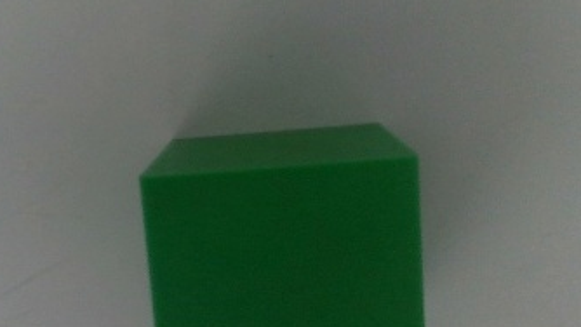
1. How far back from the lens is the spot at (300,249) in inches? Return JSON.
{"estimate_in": 5.5}
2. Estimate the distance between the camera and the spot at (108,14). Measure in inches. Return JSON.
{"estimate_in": 6.9}
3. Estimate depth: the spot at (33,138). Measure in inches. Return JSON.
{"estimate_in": 7.1}
